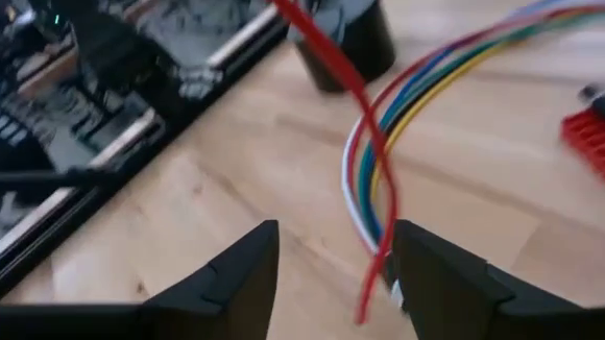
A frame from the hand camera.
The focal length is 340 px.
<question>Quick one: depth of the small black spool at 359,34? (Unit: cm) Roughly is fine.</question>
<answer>34 centimetres</answer>
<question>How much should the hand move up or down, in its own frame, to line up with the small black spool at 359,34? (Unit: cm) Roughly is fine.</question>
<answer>up 7 centimetres</answer>
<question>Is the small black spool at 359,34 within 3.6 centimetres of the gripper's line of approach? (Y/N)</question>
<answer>N</answer>
